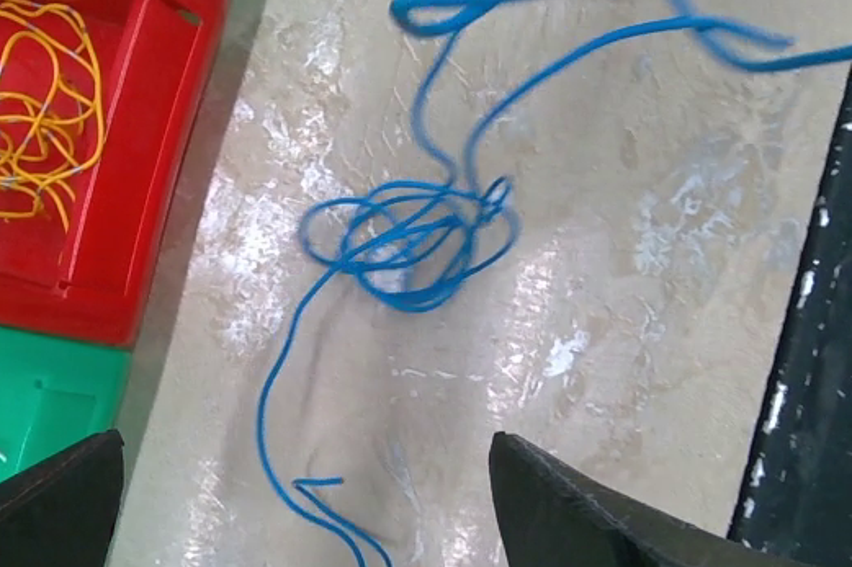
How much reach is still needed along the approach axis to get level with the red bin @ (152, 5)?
11.9 centimetres
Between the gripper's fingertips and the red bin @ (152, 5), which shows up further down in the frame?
the gripper's fingertips
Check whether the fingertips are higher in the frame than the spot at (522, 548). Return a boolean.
true
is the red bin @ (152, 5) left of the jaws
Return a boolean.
true
